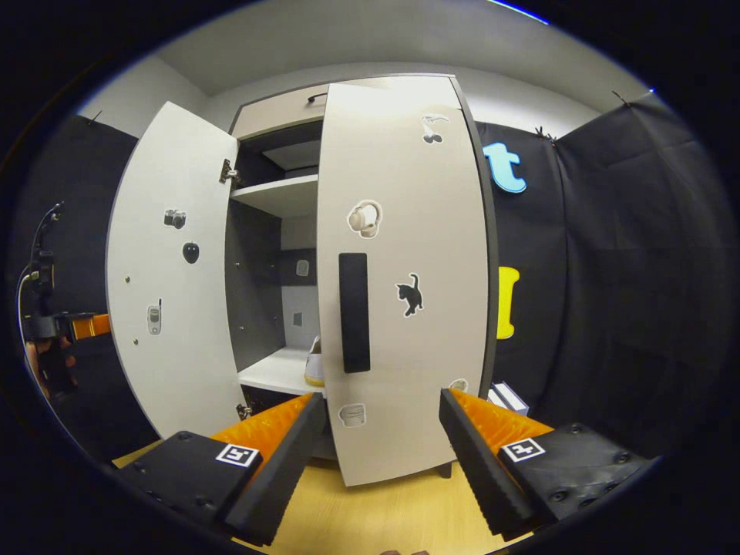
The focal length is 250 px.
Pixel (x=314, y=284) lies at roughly 0.710 m from the camera.
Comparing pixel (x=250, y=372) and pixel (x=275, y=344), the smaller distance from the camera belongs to pixel (x=250, y=372).
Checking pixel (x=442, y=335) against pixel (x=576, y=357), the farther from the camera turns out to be pixel (x=576, y=357).
